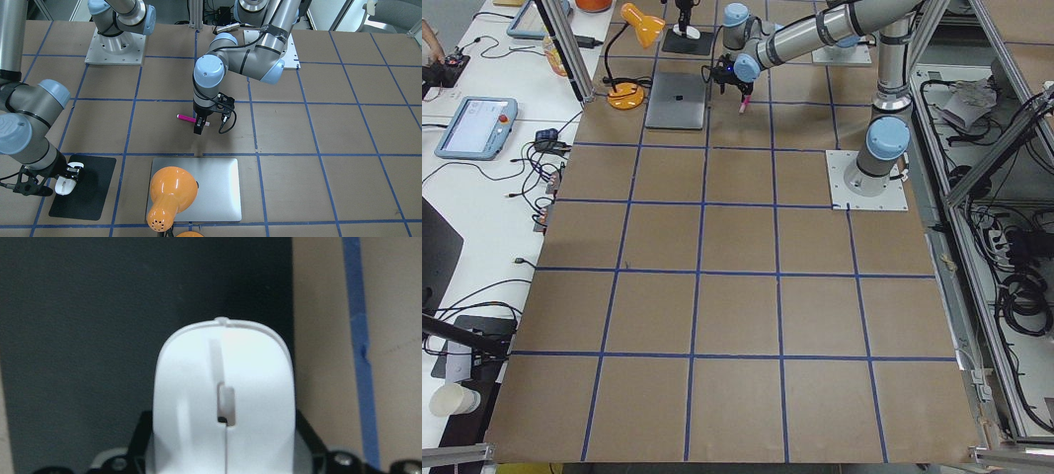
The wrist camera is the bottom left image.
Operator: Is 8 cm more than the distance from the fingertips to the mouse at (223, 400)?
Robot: yes
